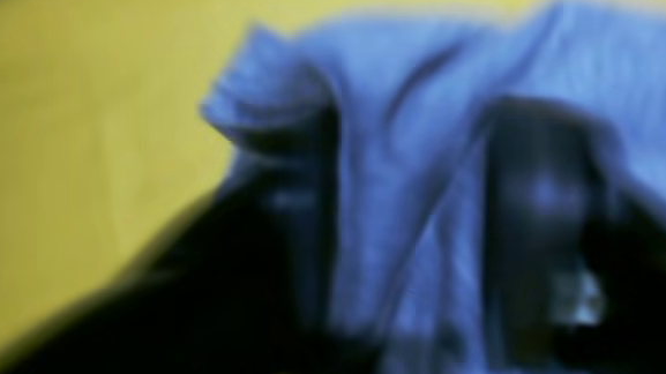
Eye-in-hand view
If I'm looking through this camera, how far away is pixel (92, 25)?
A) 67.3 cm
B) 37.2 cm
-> B) 37.2 cm
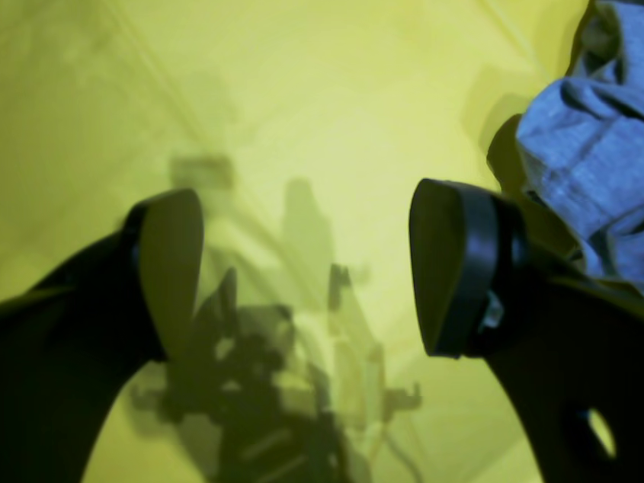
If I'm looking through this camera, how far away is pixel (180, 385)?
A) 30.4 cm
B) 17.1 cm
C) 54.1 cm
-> A) 30.4 cm
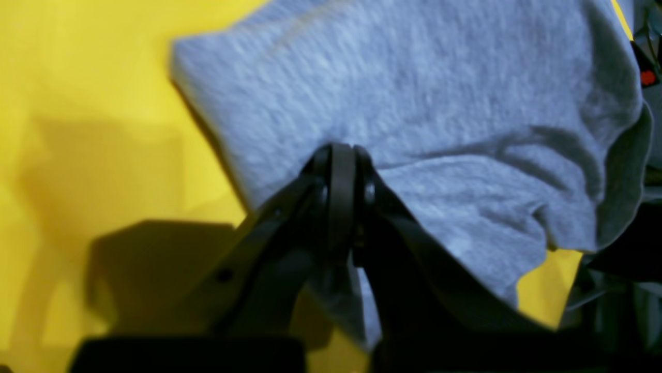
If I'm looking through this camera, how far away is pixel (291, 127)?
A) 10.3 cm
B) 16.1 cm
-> A) 10.3 cm
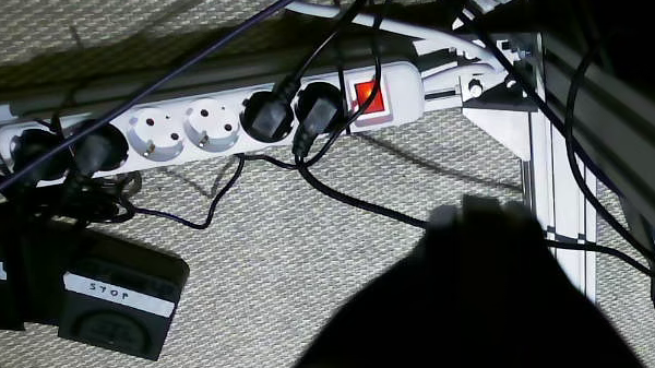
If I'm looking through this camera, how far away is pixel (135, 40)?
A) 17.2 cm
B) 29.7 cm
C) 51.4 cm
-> C) 51.4 cm
